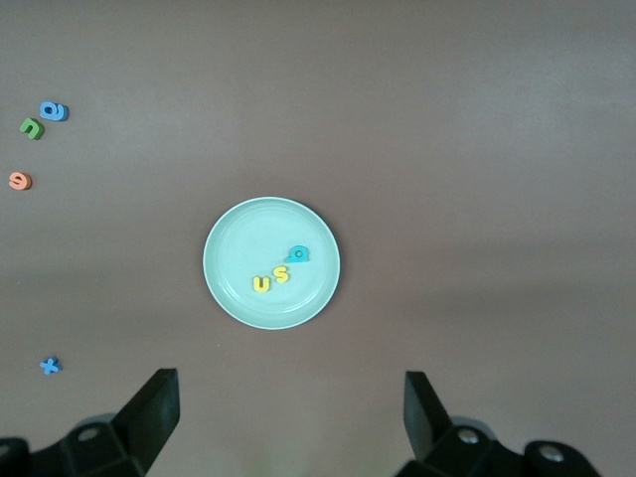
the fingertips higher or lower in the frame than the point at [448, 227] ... Lower.
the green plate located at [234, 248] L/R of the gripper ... Left.
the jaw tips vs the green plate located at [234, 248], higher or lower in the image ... Lower.
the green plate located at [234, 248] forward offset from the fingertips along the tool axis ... 0.414 m.
